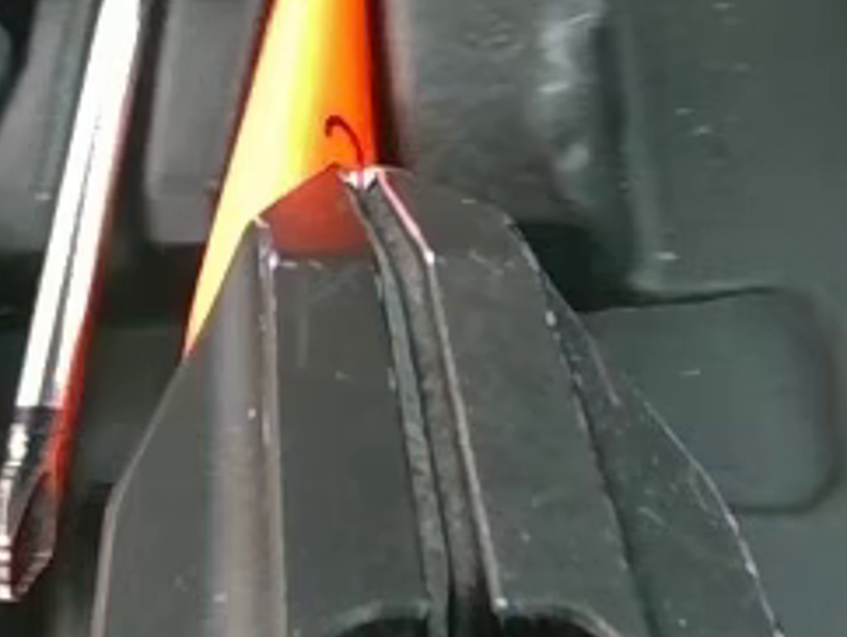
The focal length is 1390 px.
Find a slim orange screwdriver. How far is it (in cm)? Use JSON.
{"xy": [309, 57], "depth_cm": 11.9}
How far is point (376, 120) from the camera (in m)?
0.120
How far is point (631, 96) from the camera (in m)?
0.127
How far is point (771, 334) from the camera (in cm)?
11.3
